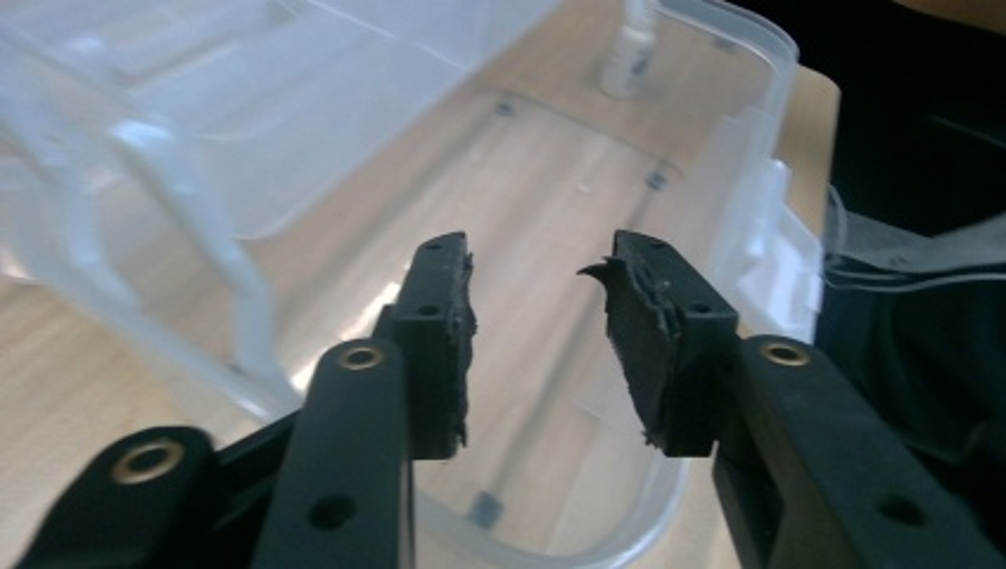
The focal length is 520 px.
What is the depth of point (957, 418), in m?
0.26
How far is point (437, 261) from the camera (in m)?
0.10
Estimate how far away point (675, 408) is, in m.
0.09
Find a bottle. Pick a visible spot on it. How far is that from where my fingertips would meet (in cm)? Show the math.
Where the fingertips would meet: pixel (546, 318), depth ≈ 11.4 cm
Bottle: pixel (629, 55), depth ≈ 39.0 cm
Forward = object depth − fingertip depth = 39.0 − 11.4 = 27.6 cm
Right of the fingertips ≈ 8.7 cm
Down from the fingertips ≈ -18.2 cm
Distance = √(forward² + right² + down²) = √(27.6² + 8.7² + (-18.2)²) = 34.2 cm
